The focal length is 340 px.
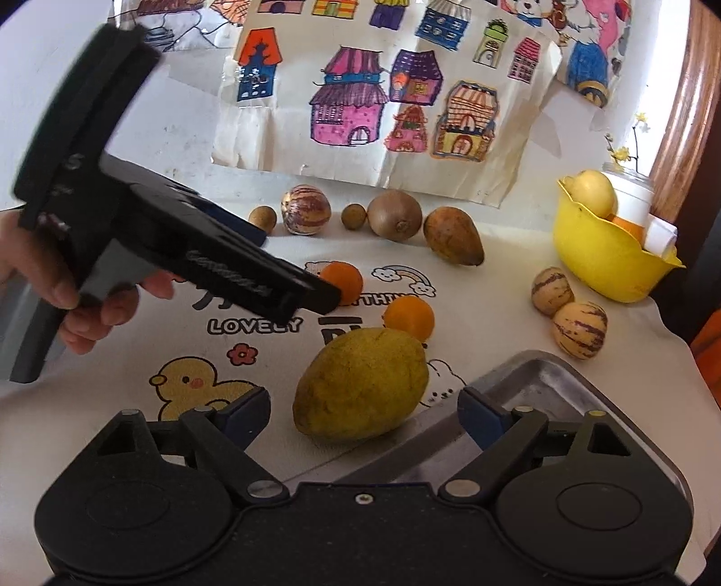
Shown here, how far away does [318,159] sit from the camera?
0.331m

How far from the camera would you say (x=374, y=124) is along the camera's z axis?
1.046ft

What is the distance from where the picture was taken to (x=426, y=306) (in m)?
0.237

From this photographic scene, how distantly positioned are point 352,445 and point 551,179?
1.500ft

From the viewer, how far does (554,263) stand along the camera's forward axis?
0.399 m

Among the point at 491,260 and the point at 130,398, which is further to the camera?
the point at 491,260

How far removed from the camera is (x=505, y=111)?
0.330 meters

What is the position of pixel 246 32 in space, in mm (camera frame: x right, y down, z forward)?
(-108, -259, 221)

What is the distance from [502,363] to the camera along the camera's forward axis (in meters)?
0.253

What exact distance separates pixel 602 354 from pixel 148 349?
403 millimetres

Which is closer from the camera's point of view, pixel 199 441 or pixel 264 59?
pixel 199 441

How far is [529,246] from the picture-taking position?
1.370ft

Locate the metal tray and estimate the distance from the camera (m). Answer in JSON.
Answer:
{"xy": [541, 383], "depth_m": 0.240}

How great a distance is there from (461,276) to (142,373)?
0.291 meters

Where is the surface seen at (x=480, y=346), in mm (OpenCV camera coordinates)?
(95, 29, 262)

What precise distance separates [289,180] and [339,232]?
0.278 feet

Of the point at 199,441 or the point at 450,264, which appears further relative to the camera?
the point at 450,264

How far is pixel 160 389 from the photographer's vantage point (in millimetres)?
177
